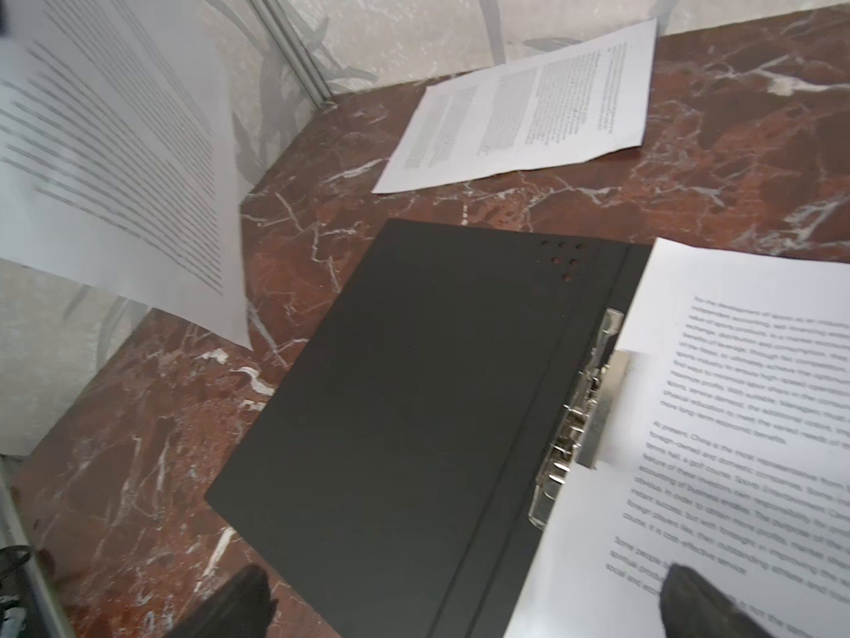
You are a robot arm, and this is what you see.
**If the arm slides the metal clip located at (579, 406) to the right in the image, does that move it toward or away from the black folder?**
away from

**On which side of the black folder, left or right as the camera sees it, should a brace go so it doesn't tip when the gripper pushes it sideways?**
left

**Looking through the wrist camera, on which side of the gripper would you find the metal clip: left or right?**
right

